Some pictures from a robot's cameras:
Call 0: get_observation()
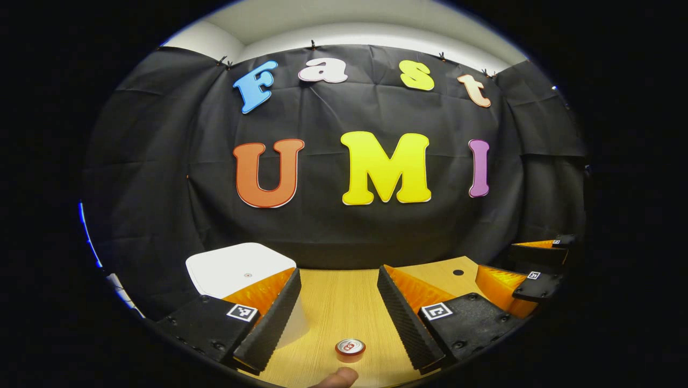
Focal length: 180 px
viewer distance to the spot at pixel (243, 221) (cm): 67
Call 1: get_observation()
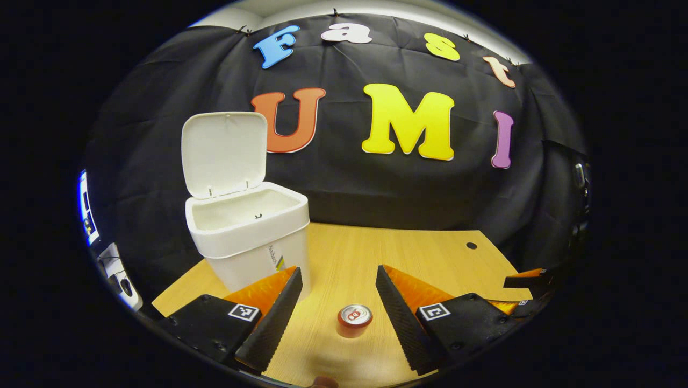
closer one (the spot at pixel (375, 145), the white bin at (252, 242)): white bin at (252, 242)
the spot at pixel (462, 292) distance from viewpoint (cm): 30
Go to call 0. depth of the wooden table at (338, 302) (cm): 47
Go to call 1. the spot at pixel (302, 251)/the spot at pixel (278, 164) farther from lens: spot at pixel (278, 164)
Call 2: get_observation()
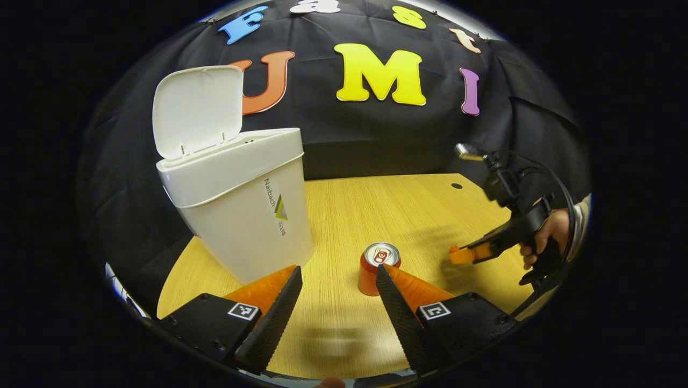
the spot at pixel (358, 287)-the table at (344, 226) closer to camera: spot at pixel (358, 287)
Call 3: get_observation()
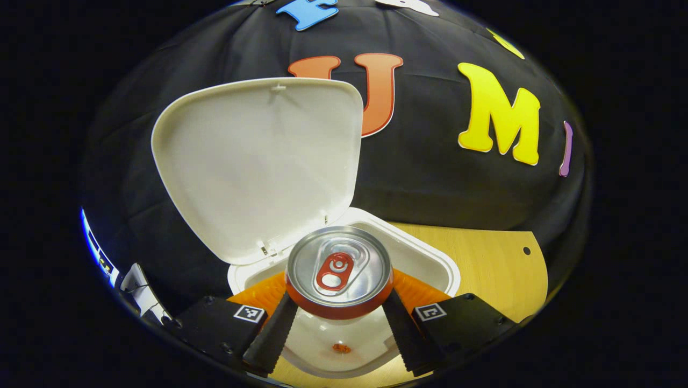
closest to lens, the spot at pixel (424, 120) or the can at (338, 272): can at (338, 272)
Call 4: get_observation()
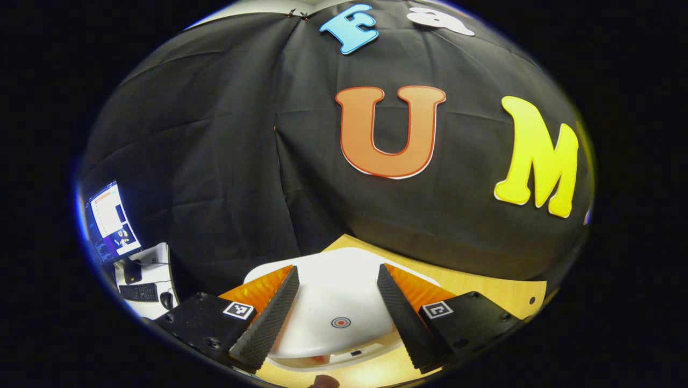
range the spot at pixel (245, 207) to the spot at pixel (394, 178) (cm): 61
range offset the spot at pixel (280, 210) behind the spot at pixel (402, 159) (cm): 33
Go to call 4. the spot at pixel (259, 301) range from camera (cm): 8
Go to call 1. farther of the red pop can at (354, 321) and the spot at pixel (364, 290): spot at pixel (364, 290)
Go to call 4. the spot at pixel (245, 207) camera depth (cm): 66
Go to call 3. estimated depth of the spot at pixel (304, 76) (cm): 38
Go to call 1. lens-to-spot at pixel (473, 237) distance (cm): 56
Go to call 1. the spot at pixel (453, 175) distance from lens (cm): 55
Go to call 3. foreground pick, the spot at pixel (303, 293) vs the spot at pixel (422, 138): spot at pixel (303, 293)
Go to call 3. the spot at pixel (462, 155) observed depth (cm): 38
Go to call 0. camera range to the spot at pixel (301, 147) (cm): 65
